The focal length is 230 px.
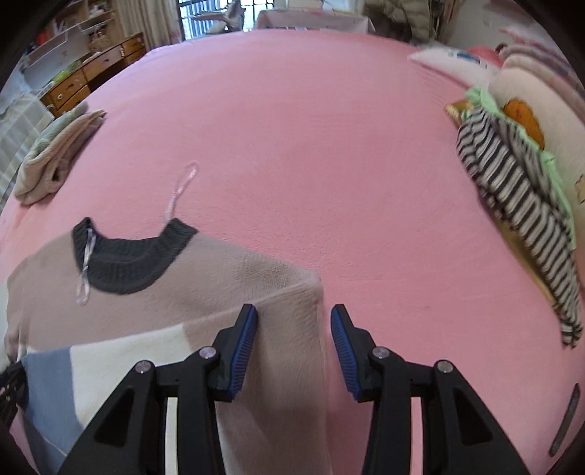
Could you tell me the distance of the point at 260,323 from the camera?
0.443ft

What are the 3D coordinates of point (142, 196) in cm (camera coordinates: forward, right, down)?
(20.3, -17.0, -6.2)

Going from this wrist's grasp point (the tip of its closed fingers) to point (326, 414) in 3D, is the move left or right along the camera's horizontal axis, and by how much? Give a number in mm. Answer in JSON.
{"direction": "right", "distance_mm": 22}

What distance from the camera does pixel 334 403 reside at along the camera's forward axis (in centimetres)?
13.0

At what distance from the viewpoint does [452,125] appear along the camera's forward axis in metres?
0.315

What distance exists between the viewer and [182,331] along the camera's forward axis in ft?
0.443

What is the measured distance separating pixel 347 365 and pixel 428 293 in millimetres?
137

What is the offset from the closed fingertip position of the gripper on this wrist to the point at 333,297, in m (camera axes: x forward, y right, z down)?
(0.037, 0.029, -0.002)

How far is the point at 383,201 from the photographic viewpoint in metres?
0.212

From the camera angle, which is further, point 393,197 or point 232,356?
point 393,197

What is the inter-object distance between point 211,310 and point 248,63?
552 millimetres

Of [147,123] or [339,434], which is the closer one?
[339,434]

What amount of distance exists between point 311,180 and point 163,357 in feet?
0.672

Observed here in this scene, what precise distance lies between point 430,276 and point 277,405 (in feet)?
0.550

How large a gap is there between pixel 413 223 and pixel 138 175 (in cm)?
32.3

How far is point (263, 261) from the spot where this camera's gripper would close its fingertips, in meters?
0.053

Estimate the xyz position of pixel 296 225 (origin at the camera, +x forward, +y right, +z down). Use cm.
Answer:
(19.4, 0.2, -2.3)

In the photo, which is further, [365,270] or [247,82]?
[247,82]

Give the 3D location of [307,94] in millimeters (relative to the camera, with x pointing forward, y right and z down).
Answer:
(304, 23, -262)

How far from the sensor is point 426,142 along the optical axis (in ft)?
0.888

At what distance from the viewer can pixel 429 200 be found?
0.719ft

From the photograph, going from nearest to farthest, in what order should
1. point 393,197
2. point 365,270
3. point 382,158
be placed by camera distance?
point 365,270, point 393,197, point 382,158

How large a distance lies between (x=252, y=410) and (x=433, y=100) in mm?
628

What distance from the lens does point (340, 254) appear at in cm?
18.4

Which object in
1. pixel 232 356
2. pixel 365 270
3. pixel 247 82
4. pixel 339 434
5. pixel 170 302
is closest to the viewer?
pixel 232 356

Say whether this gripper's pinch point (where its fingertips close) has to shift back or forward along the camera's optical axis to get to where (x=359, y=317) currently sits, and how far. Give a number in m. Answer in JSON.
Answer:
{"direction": "forward", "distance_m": 0.031}

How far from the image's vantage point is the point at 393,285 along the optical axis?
6.85 inches
